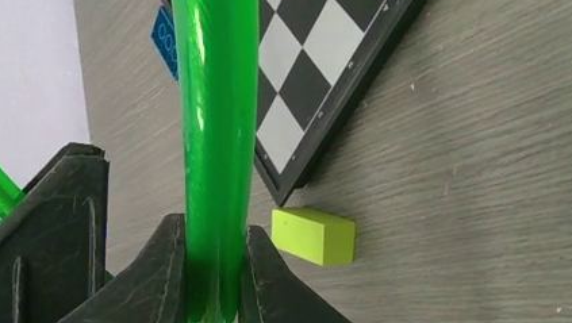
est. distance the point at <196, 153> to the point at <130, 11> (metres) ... 0.537
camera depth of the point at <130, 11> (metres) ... 0.594
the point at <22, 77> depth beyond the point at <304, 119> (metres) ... 0.418
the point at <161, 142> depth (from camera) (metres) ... 0.549
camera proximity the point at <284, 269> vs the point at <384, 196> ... point at <284, 269>
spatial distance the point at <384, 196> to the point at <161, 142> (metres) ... 0.283
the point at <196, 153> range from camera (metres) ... 0.100
